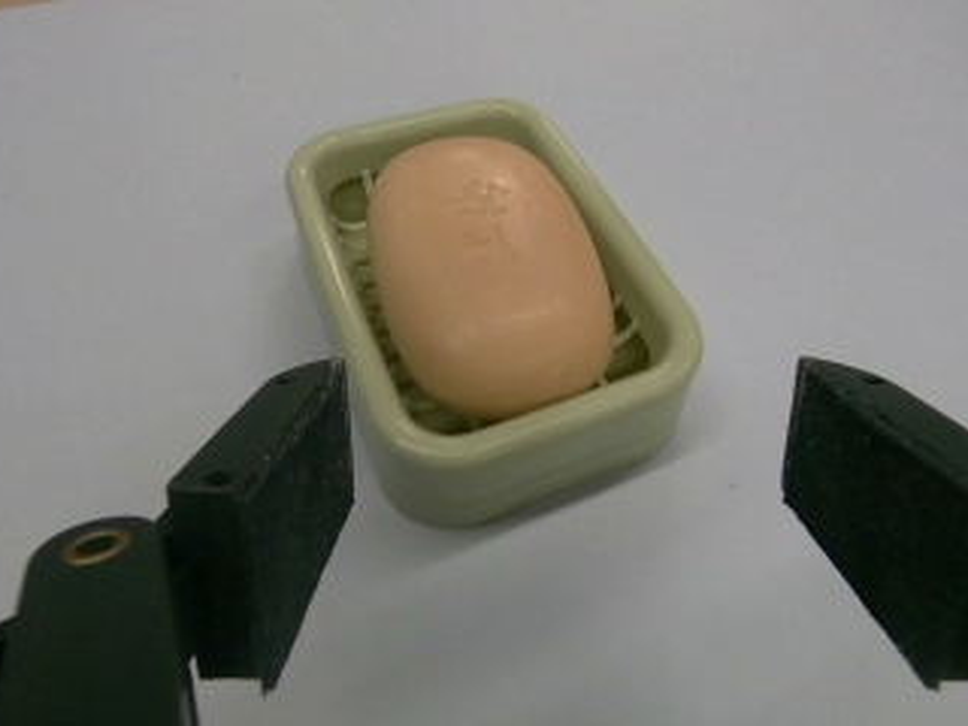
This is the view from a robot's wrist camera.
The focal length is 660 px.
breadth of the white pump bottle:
not visible
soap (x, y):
column 488, row 276
